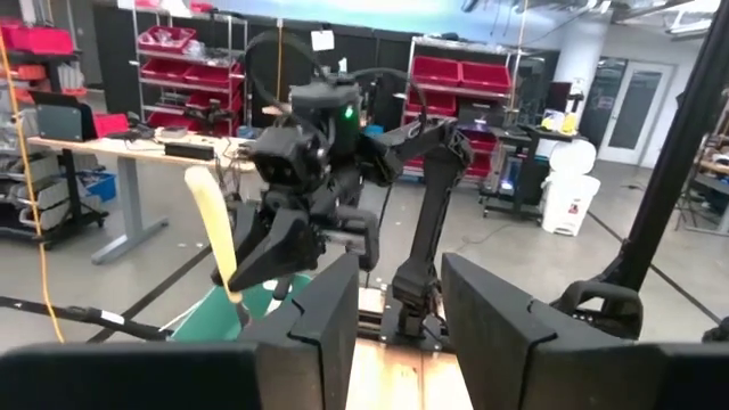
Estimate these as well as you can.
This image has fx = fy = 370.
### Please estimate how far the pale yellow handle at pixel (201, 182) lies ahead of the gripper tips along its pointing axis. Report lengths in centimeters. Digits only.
13.5

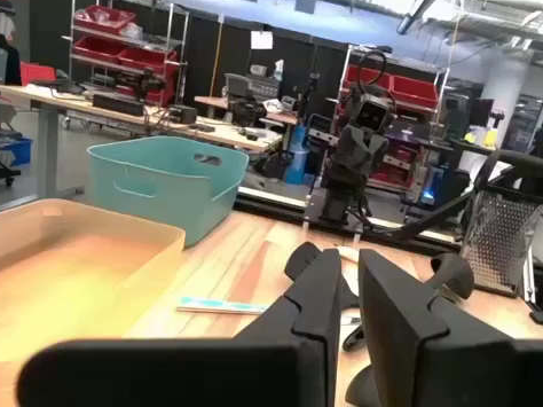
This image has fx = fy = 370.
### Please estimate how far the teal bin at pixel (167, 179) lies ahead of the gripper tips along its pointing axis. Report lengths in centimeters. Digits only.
38.0

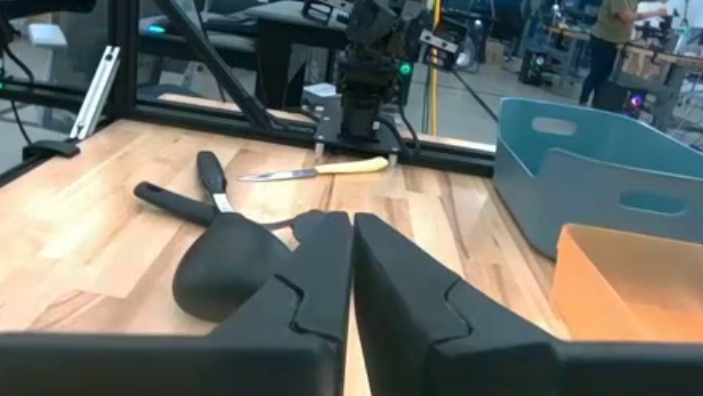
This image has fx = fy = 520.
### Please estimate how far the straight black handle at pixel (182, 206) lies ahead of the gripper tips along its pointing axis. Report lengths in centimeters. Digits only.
35.8

